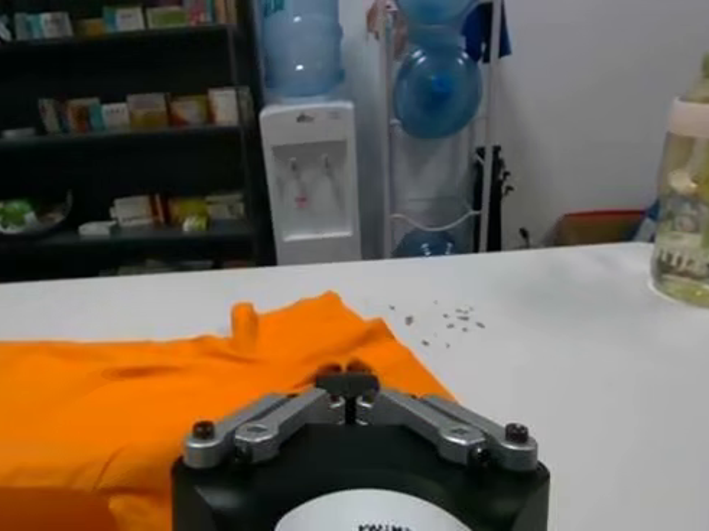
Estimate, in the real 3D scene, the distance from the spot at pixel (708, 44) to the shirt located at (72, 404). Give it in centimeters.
219.5 centimeters
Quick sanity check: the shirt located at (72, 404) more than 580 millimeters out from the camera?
no
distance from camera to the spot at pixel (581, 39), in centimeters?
173.7 centimeters
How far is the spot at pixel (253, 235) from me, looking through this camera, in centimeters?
170.2 centimeters
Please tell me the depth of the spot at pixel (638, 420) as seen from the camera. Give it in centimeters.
35.9 centimeters
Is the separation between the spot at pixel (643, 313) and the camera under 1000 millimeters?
yes
